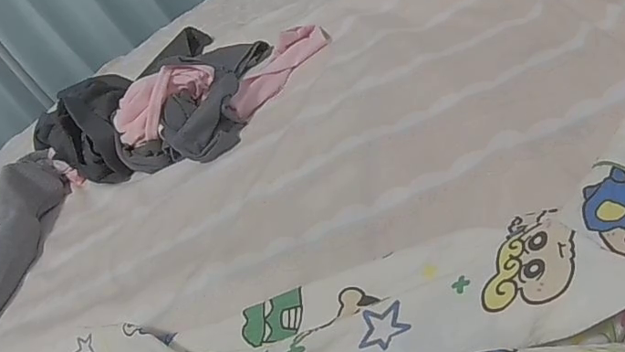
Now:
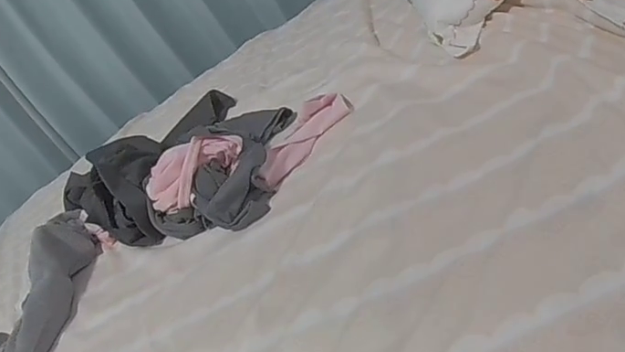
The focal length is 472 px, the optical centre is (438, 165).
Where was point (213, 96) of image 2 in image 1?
[188, 33]
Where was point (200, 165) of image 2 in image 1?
[169, 96]
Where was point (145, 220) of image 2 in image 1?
[113, 155]
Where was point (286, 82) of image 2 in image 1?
[264, 18]
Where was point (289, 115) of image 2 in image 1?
[265, 49]
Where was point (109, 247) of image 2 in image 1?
[78, 186]
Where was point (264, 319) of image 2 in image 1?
[228, 248]
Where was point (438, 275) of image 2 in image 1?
[413, 199]
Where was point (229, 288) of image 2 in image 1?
[195, 219]
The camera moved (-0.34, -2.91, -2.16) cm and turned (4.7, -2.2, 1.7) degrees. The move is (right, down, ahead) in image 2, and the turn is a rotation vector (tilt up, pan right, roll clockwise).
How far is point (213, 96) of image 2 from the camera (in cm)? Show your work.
Match in image 1: (188, 33)
Lens distortion: too large to triangulate
Depth by eye ≈ 85.7 cm
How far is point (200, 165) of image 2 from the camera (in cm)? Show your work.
Match in image 1: (169, 96)
Lens distortion: too large to triangulate
Depth by eye ≈ 52.6 cm
